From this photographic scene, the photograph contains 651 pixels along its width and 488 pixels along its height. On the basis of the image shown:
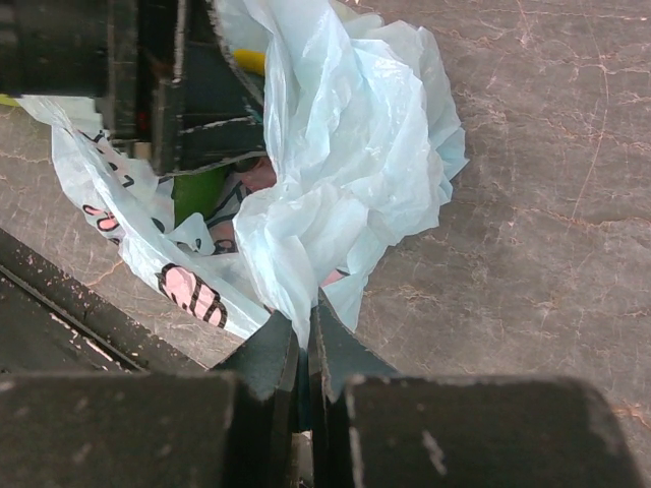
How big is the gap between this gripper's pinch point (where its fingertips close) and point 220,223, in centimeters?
20.5

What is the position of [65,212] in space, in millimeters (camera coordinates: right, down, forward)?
(-244, -29, 401)

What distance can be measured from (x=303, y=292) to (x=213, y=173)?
226mm

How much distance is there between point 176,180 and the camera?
29.1 centimetres

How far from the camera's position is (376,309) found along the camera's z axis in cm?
31.0

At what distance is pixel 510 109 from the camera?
12.72 inches

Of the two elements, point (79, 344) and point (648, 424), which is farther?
point (79, 344)

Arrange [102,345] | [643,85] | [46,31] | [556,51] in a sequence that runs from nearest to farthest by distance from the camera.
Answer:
[46,31] < [643,85] < [556,51] < [102,345]

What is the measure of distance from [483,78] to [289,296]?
0.942ft

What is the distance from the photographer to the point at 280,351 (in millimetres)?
90

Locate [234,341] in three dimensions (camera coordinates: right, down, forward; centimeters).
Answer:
(-6.9, 7.3, 32.8)

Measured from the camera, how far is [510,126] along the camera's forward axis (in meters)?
0.320

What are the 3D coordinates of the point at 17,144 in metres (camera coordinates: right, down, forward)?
(-0.318, -0.103, 0.439)

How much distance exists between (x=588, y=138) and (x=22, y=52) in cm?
32.9

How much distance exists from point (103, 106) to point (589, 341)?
0.303m

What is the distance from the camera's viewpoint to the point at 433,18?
35.7 centimetres

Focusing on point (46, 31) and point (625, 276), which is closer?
point (46, 31)

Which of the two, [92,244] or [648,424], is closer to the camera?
[648,424]

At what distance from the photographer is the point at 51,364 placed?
36.0 cm

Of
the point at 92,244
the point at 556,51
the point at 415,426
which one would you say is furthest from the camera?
the point at 92,244

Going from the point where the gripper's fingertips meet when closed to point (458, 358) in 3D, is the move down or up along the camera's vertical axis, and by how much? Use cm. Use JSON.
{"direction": "down", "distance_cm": 5.7}

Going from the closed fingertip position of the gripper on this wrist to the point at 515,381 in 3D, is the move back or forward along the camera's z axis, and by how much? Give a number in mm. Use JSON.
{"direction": "back", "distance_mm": 115}

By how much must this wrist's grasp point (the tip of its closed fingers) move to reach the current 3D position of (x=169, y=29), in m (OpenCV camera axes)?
(-0.058, -0.106, 0.029)

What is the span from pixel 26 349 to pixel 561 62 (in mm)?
487

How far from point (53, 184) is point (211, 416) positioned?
1.523ft

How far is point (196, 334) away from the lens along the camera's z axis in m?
0.338

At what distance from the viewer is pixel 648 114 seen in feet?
0.982
